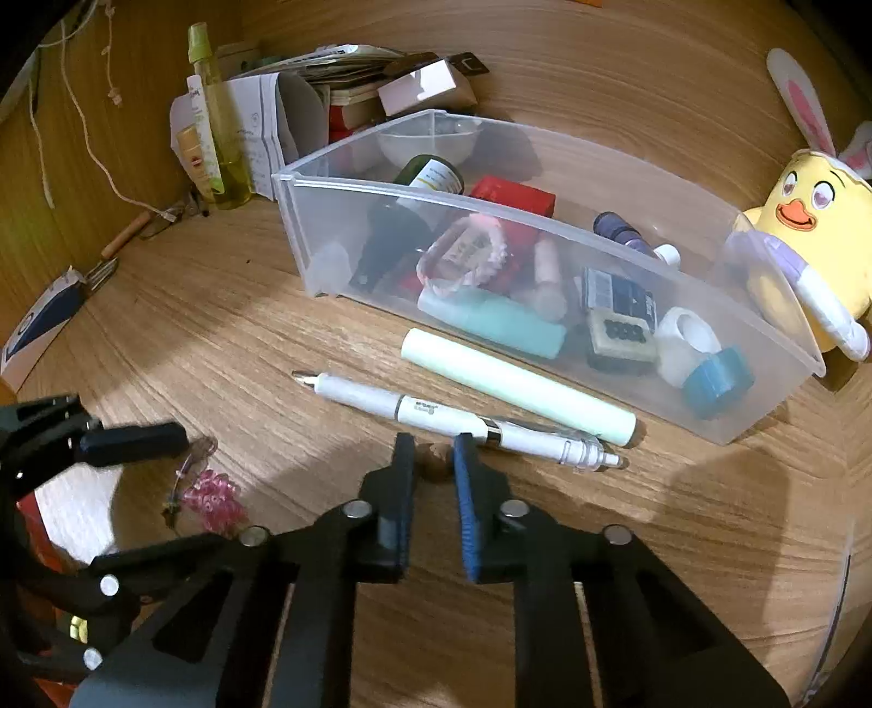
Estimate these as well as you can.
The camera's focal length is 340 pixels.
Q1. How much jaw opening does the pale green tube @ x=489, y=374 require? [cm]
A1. It measures about 1.5 centimeters.

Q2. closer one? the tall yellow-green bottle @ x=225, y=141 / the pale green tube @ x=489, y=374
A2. The pale green tube, it seems.

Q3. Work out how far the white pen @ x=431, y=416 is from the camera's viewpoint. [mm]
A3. 127 millimeters from the camera.

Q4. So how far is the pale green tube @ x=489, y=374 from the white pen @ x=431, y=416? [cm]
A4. Around 3.0 centimeters, point to point.

